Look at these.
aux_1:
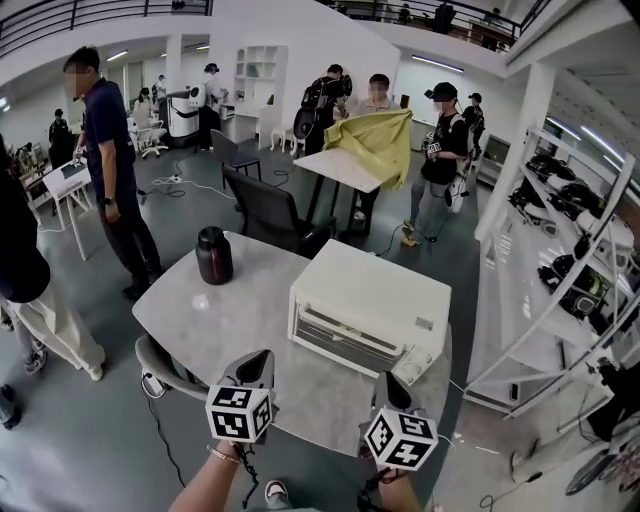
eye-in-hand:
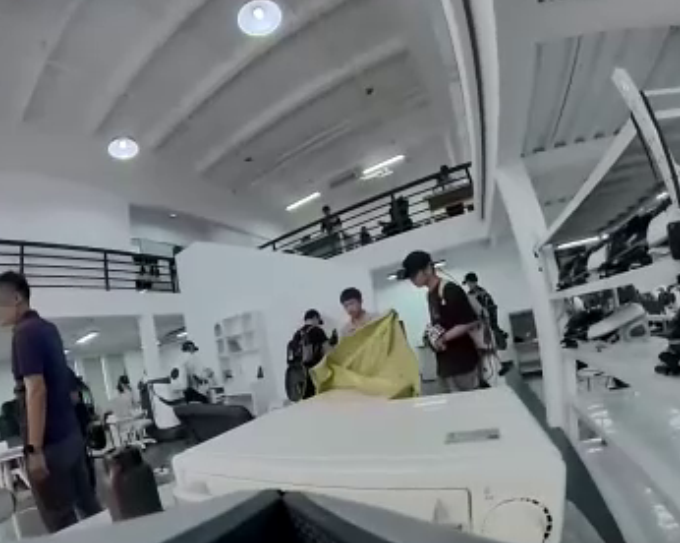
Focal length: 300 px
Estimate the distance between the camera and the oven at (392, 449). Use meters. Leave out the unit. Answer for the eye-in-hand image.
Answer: 0.2
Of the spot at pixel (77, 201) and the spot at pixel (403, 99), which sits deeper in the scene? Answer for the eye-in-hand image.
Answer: spot at pixel (403, 99)
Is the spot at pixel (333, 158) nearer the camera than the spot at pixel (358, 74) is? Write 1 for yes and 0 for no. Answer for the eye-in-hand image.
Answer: 0
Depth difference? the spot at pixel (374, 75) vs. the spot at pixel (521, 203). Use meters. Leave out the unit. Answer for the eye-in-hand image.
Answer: 2.7
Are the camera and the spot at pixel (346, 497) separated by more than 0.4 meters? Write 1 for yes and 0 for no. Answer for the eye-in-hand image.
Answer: 0
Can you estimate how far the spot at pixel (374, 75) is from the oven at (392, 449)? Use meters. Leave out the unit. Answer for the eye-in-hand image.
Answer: 6.3
